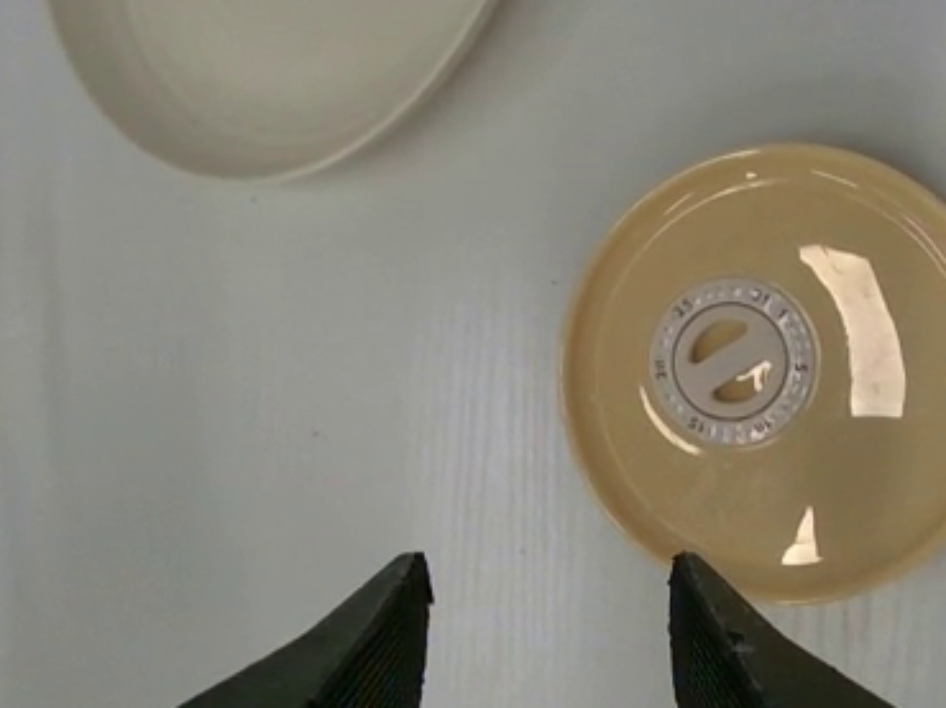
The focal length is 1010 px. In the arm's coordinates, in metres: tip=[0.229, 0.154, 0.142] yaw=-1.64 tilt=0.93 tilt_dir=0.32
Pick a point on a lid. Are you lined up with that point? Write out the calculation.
Lid: pixel (791, 369)
Going straight down, the gripper lands at: (762, 497)
Gap right in the picture ≈ 0.008 m
Gap up in the picture ≈ 0.033 m
Picture right, in the arm's axes = (cos(yaw), sin(yaw)) = (cos(-1.64), sin(-1.64)) = (-0.069, -0.998)
Picture up, in the arm's axes = (-sin(yaw), cos(yaw)) = (0.998, -0.069)
Move = gap right * picture right + gap up * picture up = 0.008 * (-0.069, -0.998) + 0.033 * (0.998, -0.069) = (0.032, -0.010) m
Target = tip + move = (0.229, 0.154) + (0.032, -0.010) = (0.261, 0.144) m
Length of the move = sqrt(0.032^2 + (-0.010)^2) = 0.034 m
Lined up (within 0.02 m)? 0.034 >= 0.02, so no
